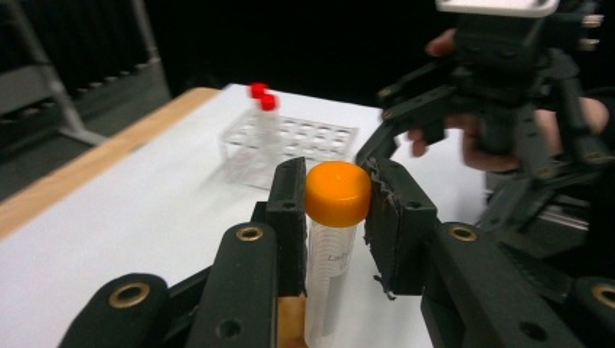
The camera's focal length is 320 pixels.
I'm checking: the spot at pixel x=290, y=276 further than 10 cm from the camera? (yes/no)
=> No
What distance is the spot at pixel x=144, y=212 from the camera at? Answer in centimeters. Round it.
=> It's roughly 38 cm from the lens.
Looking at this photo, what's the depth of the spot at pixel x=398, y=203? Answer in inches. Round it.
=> 3 in.
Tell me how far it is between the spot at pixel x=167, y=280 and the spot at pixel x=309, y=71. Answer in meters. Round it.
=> 0.95 m or so.
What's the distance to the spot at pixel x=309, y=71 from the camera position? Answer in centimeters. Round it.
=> It's about 112 cm away.
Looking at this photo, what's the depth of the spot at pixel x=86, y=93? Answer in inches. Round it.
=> The camera is 84 in from the spot at pixel x=86, y=93.
